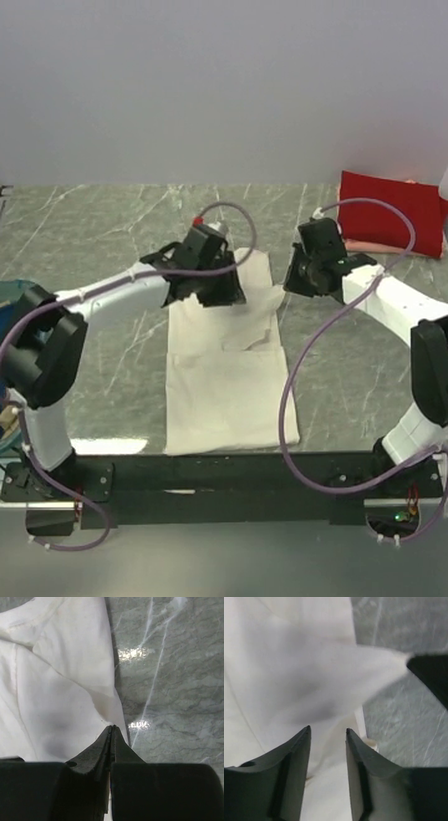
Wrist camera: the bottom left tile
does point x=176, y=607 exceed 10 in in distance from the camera No
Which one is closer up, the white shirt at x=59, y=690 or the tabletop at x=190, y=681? The tabletop is closest.
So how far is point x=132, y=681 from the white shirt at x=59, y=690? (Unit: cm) About 9.6 cm.
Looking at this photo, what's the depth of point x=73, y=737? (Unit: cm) It's roughly 24.6 cm from the lens.
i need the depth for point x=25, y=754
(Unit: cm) I'd say 29.4 cm.
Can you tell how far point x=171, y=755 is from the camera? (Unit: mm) Approximately 217 mm.
